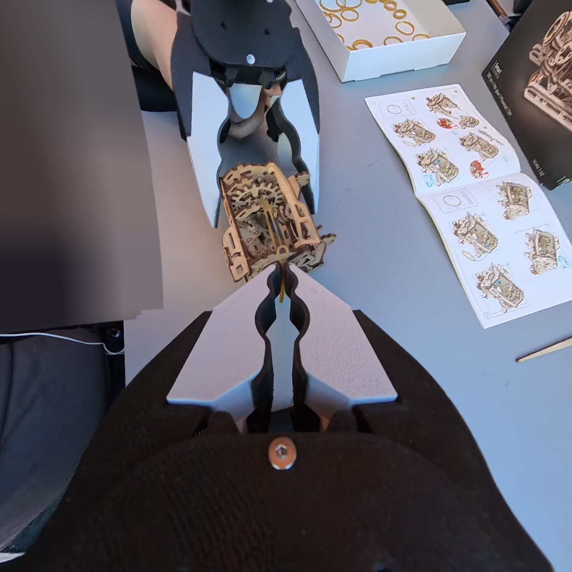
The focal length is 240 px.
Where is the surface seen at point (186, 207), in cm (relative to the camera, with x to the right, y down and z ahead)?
(-10.1, -8.0, 24.4)

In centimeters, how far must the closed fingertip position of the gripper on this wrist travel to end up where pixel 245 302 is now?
5.8

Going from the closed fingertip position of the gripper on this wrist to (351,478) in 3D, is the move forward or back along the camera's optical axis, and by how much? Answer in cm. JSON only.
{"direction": "back", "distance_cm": 10.7}

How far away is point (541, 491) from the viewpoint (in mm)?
190

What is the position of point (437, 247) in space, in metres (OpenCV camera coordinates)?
(0.158, -0.041, 0.250)

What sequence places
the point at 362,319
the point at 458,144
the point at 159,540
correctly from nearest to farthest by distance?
the point at 159,540
the point at 362,319
the point at 458,144

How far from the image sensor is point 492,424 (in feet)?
0.665

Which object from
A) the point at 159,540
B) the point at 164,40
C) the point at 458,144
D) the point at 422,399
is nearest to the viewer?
the point at 159,540

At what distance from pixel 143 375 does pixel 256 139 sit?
28.3 cm

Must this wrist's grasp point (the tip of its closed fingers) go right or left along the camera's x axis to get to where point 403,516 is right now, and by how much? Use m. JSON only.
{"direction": "right", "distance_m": 0.022}

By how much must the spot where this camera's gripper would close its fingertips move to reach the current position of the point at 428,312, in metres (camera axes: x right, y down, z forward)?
(0.137, 0.038, 0.075)

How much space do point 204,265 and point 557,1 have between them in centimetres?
44.9

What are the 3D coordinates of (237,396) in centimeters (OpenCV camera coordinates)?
(-1.4, 3.1, 6.7)

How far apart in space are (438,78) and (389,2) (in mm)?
167

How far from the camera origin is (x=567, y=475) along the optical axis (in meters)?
0.195

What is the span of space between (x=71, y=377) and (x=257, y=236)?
252 millimetres

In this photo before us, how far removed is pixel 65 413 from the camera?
0.793 ft

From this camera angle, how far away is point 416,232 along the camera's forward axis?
254 mm

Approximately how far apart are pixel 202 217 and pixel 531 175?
1.269ft

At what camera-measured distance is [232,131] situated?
0.243 metres

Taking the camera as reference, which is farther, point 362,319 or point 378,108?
point 378,108

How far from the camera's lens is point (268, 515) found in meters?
0.042

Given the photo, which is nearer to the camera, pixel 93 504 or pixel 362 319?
pixel 93 504

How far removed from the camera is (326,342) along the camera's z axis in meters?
0.082

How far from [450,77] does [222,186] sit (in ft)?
1.245

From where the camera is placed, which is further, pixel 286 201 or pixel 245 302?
pixel 286 201

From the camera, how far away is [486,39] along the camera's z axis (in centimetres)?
36.2
